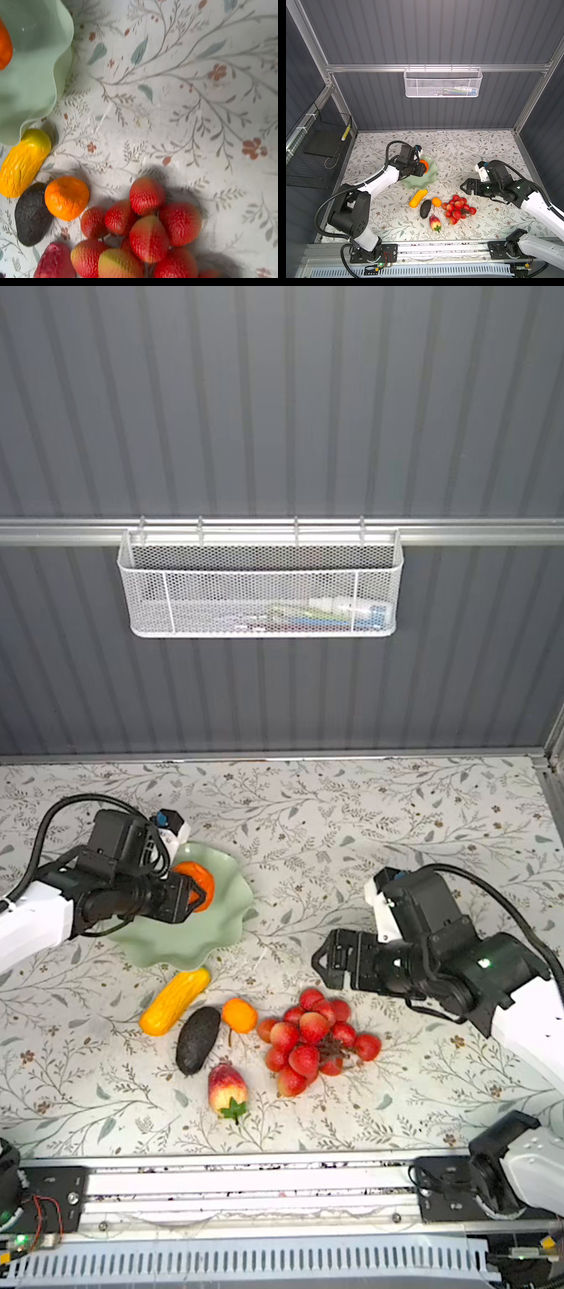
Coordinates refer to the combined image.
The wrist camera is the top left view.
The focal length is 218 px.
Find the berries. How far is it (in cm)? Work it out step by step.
Position in the image: (147, 237)
Opposite edges: (132, 248), (166, 231)
Size in the image = √((166 − 132)² + (248 − 231)²) = 38 px
Actual size ≈ 3.3 cm
Depth = focal length × actual size ÷ size in the image = 218 × 3.3 ÷ 38 = 18.9 cm
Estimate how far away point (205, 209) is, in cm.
21.7
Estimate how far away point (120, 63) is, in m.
0.266
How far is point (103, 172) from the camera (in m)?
0.280
